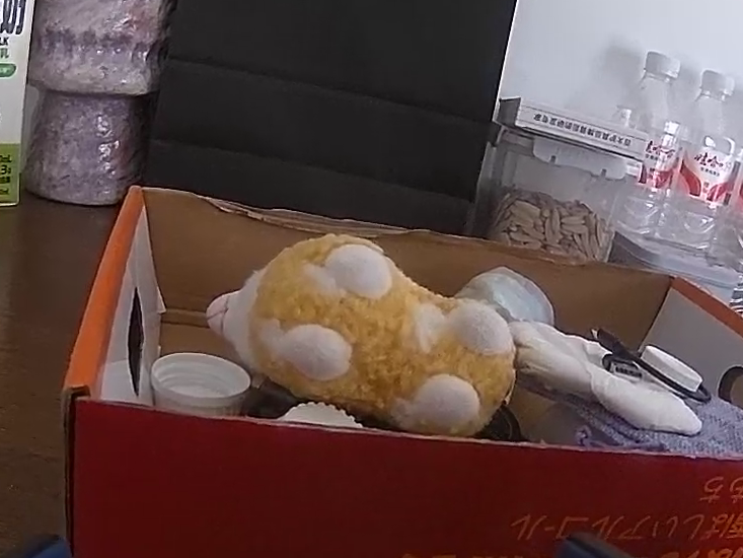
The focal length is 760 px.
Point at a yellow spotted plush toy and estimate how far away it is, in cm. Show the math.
Pixel: (371, 337)
Opposite edges: (252, 276), (499, 408)
Size in pixels = sqrt((499 - 252)**2 + (408 - 276)**2) = 280 px
Physical size ~ 10.2 cm
Depth = focal length * physical size / size in pixels = 760 * 10.2 / 280 = 27.7 cm
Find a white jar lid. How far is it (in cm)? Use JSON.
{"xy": [201, 379], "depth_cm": 30.9}
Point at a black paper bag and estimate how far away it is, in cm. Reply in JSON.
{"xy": [351, 22], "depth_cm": 52.8}
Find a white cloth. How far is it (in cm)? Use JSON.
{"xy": [614, 388], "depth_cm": 26.1}
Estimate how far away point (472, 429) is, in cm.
27.1
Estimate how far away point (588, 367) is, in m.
0.270
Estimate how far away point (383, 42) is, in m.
0.531
